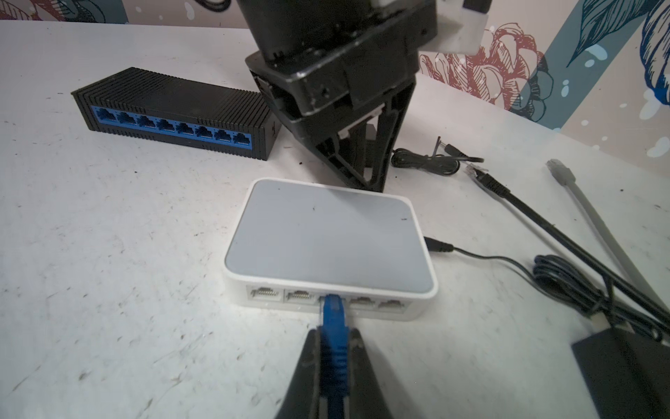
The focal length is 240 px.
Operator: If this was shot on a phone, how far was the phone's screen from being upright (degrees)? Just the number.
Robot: 43
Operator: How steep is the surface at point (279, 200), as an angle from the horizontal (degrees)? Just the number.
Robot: 5
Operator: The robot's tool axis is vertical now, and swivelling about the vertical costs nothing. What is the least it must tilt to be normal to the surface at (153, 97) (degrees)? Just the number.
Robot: 3
